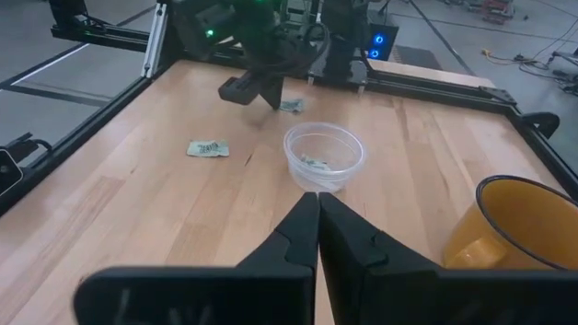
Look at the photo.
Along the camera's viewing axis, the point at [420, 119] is 22.7 inches out.
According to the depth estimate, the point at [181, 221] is 13.2 inches from the camera.
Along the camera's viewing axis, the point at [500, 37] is 167.6 inches out.
